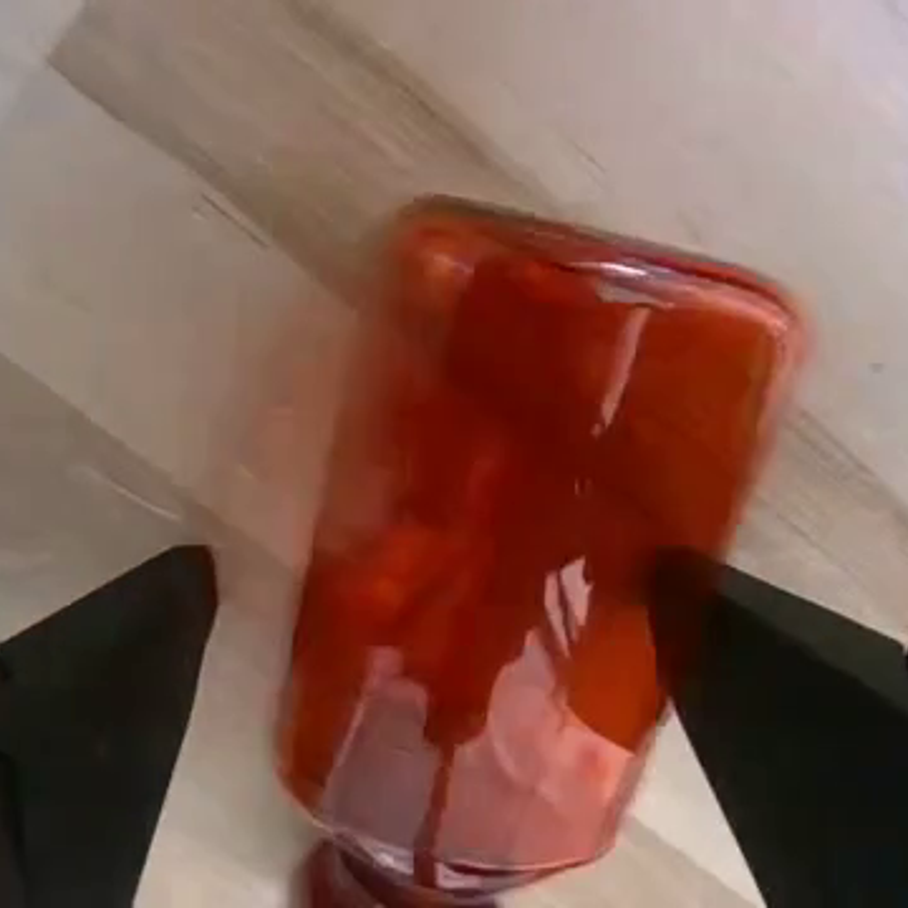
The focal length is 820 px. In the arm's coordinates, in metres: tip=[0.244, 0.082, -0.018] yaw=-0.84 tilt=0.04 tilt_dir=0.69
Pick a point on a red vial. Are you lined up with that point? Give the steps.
Red vial: at (538, 546)
Where the gripper would land: (454, 595)
Gap right in the picture ≈ 0.008 m
Gap up in the picture ≈ 0.013 m
Picture right, in the arm's axes = (cos(yaw), sin(yaw)) = (cos(-0.84), sin(-0.84)) = (0.667, -0.745)
Picture up, in the arm's axes = (-sin(yaw), cos(yaw)) = (0.745, 0.667)
Move = gap right × picture right + gap up × picture up = 0.008 × (0.667, -0.745) + 0.013 × (0.745, 0.667) = (0.015, 0.003) m
Goal = tip + move = (0.244, 0.082) + (0.015, 0.003) = (0.259, 0.085) m
Length of the move = √(0.015² + 0.003²) = 0.015 m
Lined up (within 0.02 m)? 0.015 < 0.02, so yes
